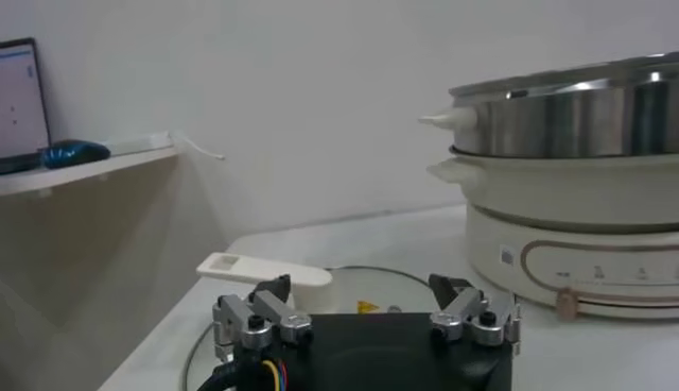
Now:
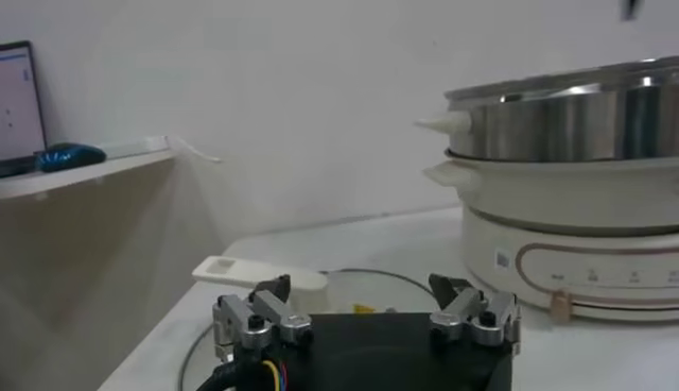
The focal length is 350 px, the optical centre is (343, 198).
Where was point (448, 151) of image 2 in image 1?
[452, 148]
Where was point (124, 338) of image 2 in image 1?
[128, 334]
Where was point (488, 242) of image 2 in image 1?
[493, 239]
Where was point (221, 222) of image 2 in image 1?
[224, 219]
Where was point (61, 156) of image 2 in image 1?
[65, 153]
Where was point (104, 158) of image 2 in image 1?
[108, 155]
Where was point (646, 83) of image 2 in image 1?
[654, 78]
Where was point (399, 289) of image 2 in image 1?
[403, 286]
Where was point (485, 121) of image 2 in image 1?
[490, 117]
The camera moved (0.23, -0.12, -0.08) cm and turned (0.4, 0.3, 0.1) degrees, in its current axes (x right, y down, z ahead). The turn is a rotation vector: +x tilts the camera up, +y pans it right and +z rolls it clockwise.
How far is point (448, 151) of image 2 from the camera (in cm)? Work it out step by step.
Match in image 1: (452, 148)
Lens distortion: small
With the camera's turn undone = (452, 148) rotated by (-0.4, -0.3, -0.1) degrees = (450, 150)
Disparity in x = 450 − 448 = 2 px, too small to triangulate
Depth ≈ 42.1 cm
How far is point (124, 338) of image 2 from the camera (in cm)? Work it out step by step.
Match in image 1: (128, 334)
Lens distortion: small
With the camera's turn undone = (128, 334) rotated by (-0.4, -0.3, -0.1) degrees = (125, 338)
Disparity in x = 125 − 124 = 1 px, too small to triangulate
Depth ≈ 86.3 cm
